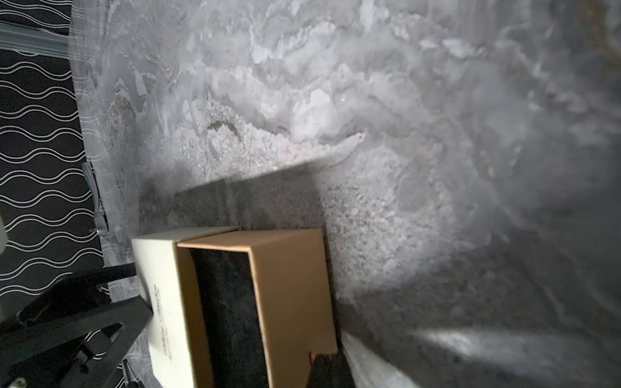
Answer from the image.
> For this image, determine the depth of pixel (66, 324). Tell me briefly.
It's roughly 17.8cm from the lens.
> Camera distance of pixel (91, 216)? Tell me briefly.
That's 69.2cm.
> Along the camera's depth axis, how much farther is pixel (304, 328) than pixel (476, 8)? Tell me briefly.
Just about 3.3cm.
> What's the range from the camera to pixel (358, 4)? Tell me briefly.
Roughly 9.0cm from the viewpoint.
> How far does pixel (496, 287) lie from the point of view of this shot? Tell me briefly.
Roughly 6.6cm.
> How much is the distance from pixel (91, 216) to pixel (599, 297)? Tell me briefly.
Close to 84.4cm.
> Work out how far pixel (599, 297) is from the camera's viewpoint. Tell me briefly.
Roughly 5.2cm from the viewpoint.
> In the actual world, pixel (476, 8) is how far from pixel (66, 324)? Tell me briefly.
About 24.0cm.
